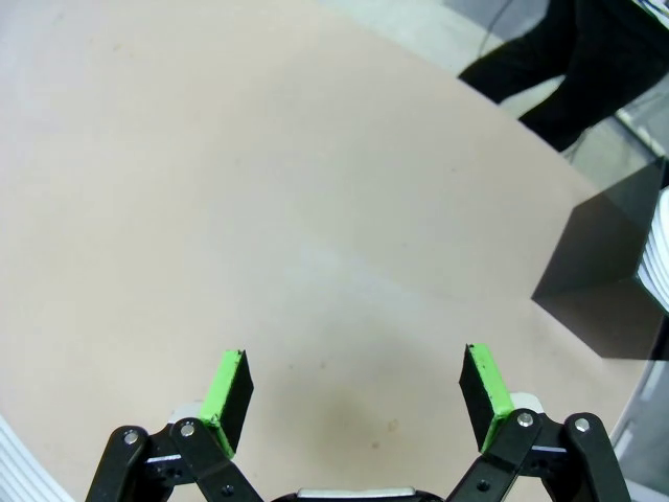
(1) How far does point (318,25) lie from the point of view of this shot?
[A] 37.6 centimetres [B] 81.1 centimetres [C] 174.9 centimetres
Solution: A
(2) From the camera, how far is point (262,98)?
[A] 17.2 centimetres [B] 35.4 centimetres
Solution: B
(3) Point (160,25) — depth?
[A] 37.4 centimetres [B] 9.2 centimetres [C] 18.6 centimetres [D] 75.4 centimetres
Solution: A
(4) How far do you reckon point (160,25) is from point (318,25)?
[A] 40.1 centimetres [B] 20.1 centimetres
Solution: B
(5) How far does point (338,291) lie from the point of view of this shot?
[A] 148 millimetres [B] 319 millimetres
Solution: B
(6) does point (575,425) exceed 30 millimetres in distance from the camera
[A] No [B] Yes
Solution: B
